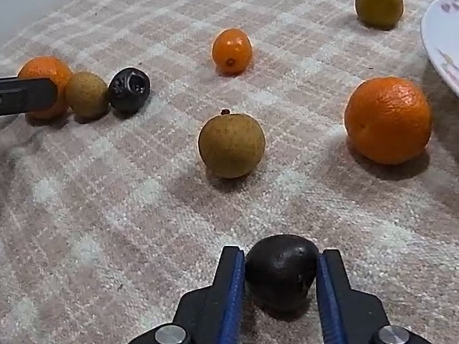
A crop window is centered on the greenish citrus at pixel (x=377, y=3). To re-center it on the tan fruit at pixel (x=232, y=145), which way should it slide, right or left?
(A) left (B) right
A
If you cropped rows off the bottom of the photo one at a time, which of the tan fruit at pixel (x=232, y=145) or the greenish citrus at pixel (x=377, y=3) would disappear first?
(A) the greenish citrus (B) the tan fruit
B
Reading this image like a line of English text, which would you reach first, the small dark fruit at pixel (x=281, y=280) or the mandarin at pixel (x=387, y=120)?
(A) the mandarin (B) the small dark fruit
B
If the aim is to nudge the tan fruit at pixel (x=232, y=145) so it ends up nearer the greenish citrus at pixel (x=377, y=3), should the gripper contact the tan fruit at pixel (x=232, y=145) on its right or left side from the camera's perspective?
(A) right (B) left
B
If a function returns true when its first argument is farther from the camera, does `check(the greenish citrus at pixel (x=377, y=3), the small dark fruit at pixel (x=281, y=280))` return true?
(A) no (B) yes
B
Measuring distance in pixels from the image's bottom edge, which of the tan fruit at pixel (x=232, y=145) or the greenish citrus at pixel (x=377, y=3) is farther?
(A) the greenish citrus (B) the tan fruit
A
